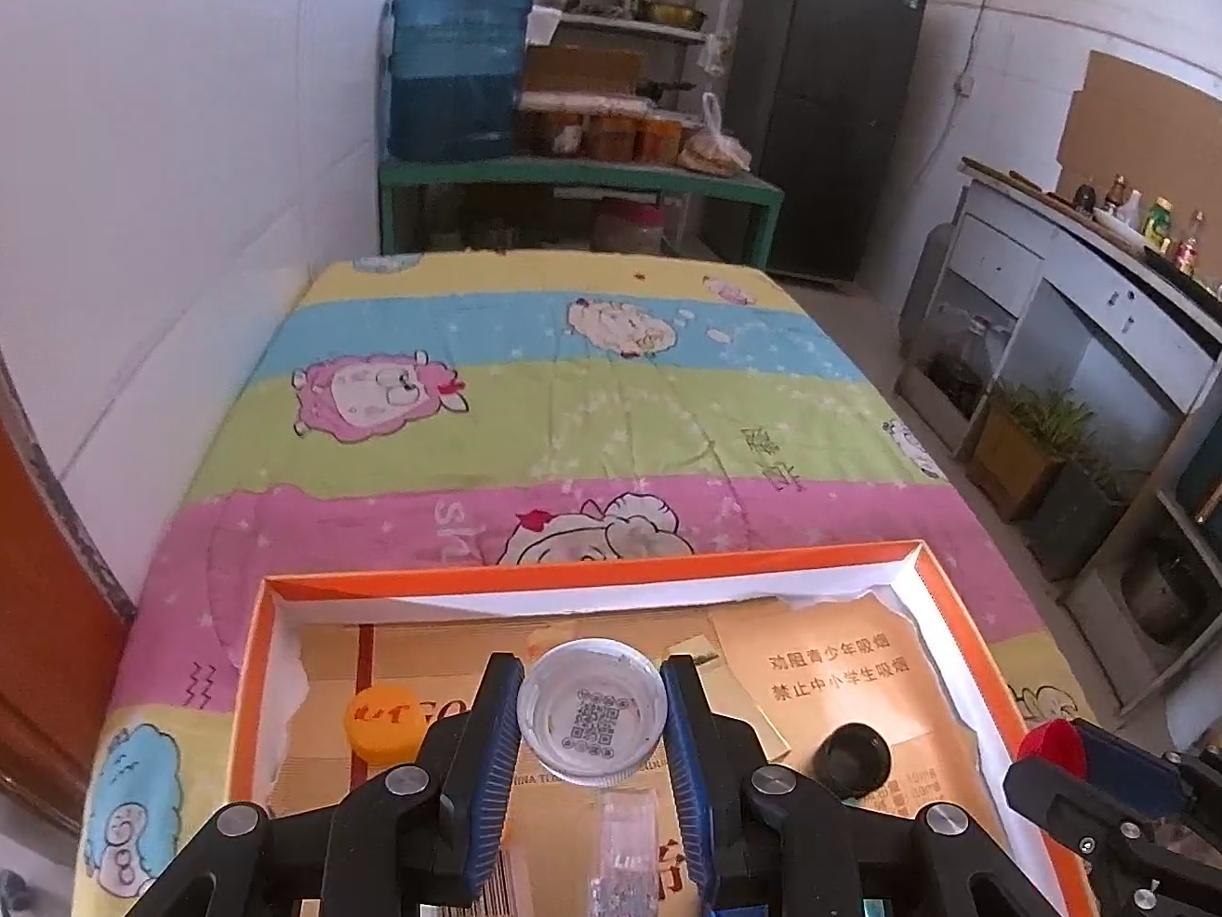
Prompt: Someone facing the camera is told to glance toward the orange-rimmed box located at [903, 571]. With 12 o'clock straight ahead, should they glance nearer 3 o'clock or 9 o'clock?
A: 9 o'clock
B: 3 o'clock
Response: A

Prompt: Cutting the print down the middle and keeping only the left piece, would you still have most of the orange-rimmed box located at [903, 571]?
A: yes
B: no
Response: B

